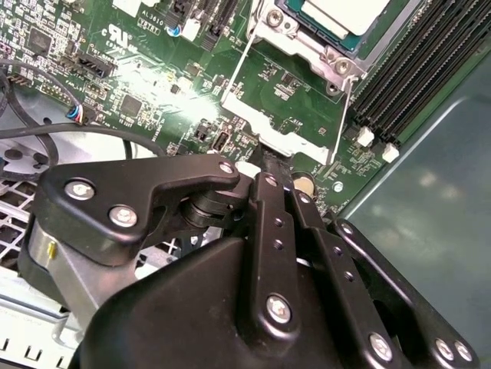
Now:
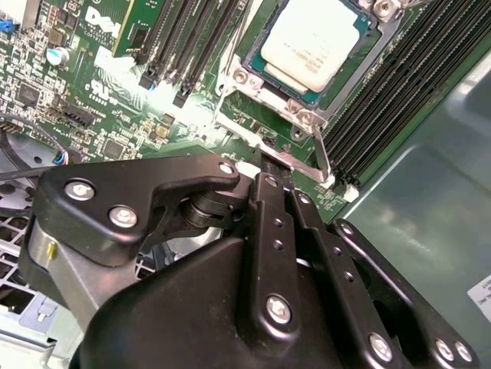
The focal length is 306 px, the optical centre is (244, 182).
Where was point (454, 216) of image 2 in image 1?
out of view
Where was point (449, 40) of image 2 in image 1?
out of view
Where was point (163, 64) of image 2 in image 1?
[190, 4]
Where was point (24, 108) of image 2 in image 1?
[34, 58]
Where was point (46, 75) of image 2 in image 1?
[59, 18]
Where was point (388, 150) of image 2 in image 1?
[430, 106]
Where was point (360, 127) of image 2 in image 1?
[401, 79]
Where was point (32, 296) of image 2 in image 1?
hidden
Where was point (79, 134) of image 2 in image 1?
[94, 89]
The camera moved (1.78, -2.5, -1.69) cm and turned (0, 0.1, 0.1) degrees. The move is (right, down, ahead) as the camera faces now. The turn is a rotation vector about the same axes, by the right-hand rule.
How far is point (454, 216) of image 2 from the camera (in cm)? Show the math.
Same point in image 1: out of view, so can't triangulate
Depth ~ 14.7 cm
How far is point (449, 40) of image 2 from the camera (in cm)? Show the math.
Same point in image 1: out of view, so can't triangulate
Depth ~ 16.8 cm
